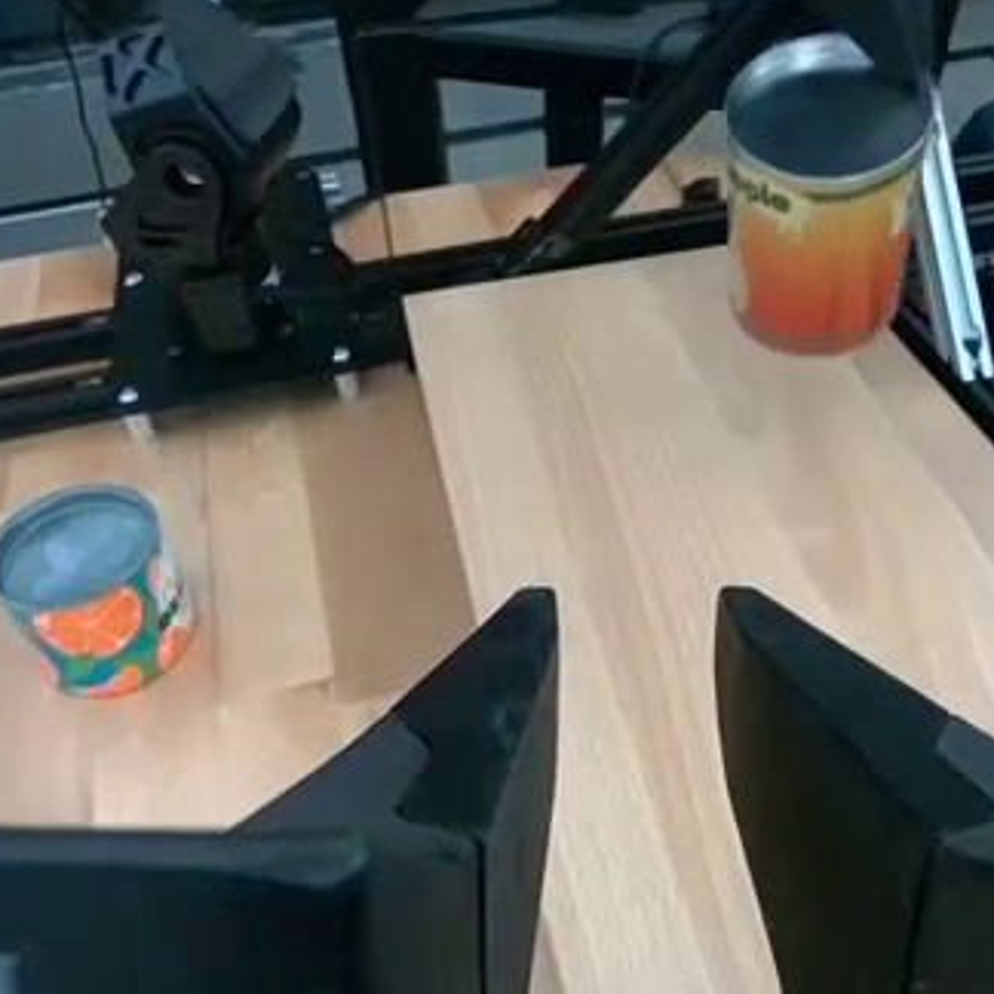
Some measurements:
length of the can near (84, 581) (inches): 3.3
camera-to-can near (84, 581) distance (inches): 14.5
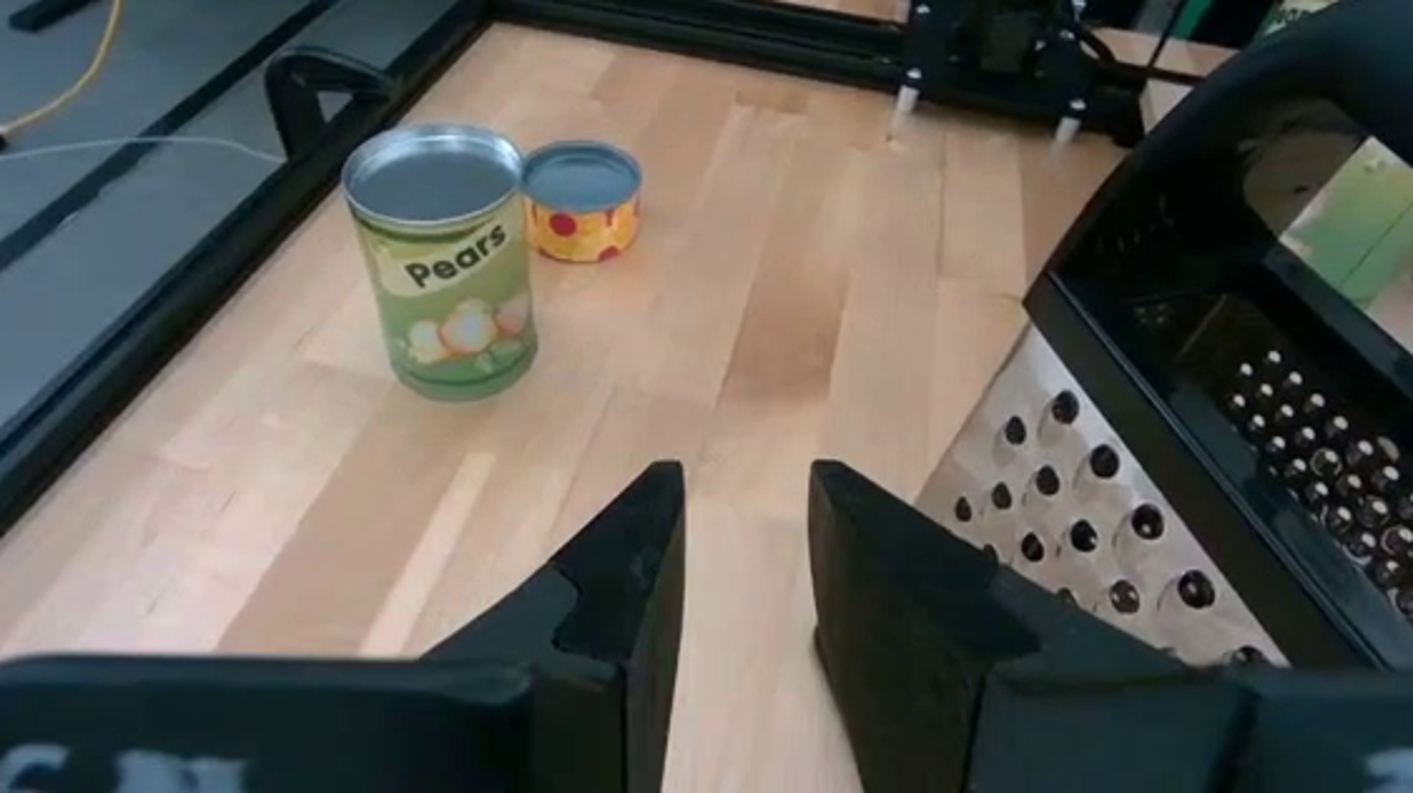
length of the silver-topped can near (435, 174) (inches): 4.4
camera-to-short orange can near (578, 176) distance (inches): 16.6
